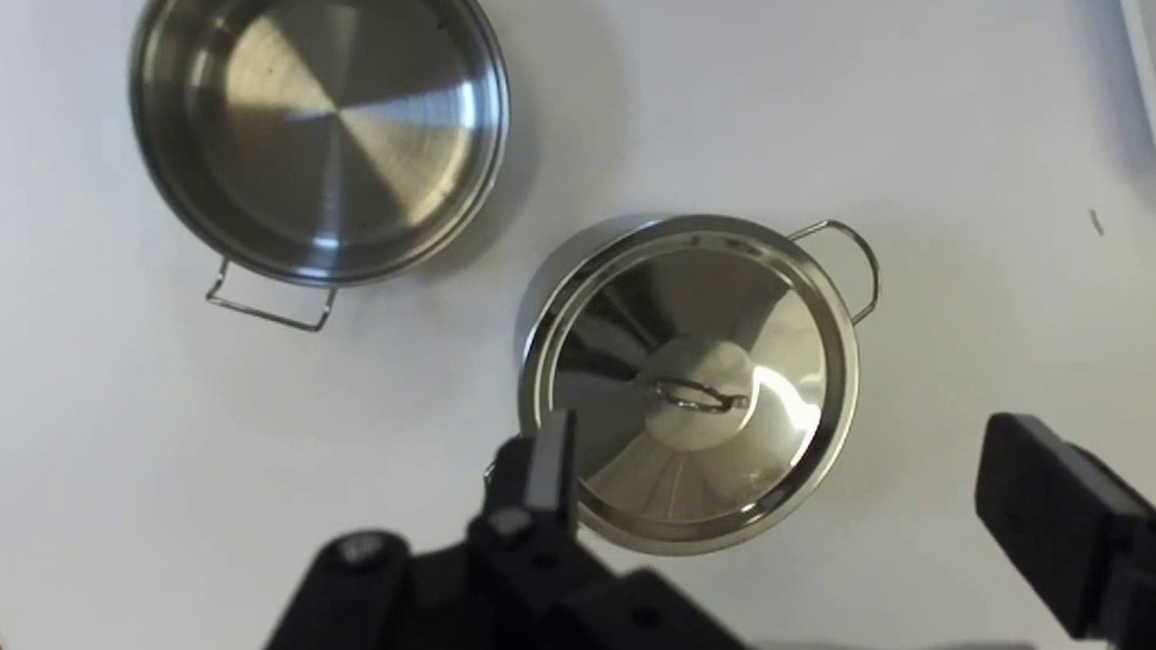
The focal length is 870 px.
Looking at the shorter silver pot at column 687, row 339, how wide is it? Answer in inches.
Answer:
4 in.
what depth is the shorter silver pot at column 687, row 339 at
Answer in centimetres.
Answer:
24 cm.
